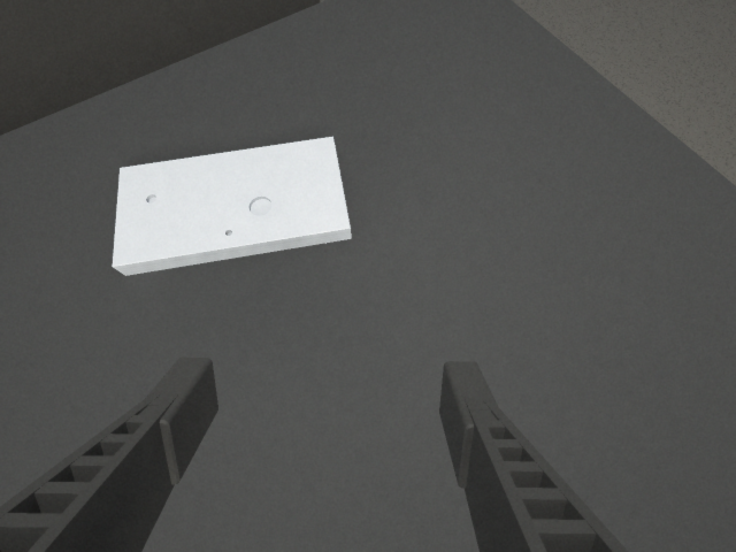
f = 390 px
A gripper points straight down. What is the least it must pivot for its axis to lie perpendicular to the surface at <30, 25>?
About 90 degrees.

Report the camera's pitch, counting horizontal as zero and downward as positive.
About 67 degrees.

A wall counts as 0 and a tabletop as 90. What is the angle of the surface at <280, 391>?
About 90 degrees.

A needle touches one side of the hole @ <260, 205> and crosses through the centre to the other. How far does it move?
About 16 mm.

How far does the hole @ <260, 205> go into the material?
About 3 mm.

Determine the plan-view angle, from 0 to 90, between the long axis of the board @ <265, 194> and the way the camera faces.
About 81 degrees.

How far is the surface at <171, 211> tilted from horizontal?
About 0 degrees.

